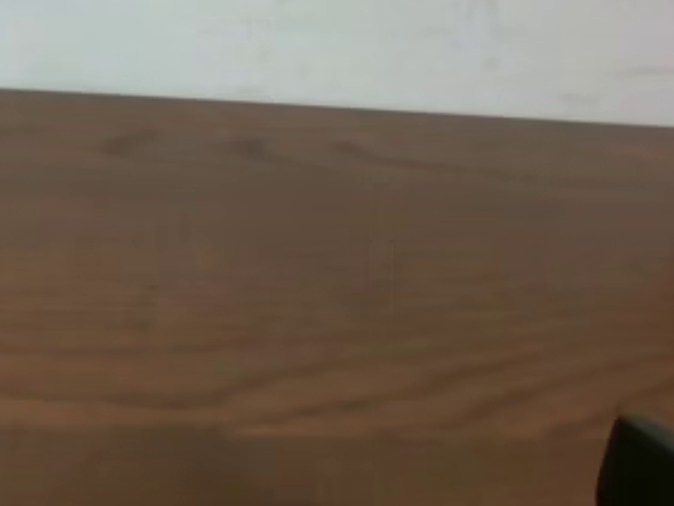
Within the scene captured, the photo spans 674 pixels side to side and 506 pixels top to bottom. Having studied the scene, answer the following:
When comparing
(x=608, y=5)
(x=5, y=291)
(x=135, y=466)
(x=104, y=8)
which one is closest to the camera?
(x=135, y=466)

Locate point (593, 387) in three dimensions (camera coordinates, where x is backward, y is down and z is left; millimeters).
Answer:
(-395, 62, -117)

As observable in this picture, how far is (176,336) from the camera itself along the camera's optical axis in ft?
1.20

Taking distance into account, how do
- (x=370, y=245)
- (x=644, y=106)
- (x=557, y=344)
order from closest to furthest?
(x=557, y=344) → (x=370, y=245) → (x=644, y=106)

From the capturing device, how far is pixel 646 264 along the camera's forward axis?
50.3 centimetres

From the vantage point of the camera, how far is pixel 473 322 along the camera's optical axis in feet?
1.38

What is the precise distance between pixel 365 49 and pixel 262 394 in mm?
354

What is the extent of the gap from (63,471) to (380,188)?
303 millimetres

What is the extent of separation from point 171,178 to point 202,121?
0.306 ft

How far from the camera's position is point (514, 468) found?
1.115ft

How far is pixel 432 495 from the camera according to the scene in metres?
0.32

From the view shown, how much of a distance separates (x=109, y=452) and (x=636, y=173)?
18.12 inches

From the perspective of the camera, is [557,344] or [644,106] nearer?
[557,344]

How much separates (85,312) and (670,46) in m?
0.53

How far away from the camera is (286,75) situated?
2.009 feet

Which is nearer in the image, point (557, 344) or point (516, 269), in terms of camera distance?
point (557, 344)

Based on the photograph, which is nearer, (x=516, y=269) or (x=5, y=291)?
(x=5, y=291)

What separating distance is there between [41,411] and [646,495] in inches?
10.52

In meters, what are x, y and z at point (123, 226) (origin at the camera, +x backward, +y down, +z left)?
(-0.435, -0.015, 0.123)

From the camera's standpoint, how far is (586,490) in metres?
0.34

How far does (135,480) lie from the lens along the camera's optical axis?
29.2 cm

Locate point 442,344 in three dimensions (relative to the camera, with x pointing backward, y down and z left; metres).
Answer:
(-0.401, 0.044, -0.049)

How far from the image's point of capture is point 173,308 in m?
0.38
